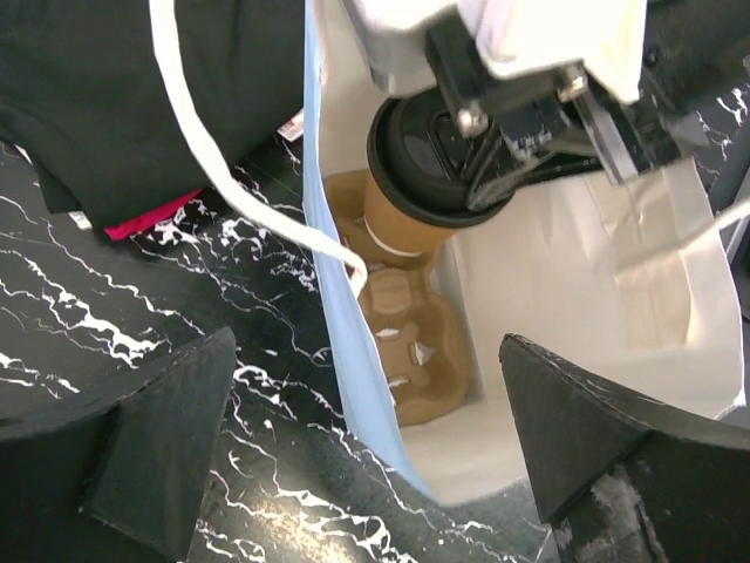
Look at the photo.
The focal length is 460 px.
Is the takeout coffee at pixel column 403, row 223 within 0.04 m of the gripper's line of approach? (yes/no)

no

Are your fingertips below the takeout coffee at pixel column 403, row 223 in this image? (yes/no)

yes

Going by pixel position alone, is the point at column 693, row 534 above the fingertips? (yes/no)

no

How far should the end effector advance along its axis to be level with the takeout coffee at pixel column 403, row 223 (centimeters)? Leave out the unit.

11.6

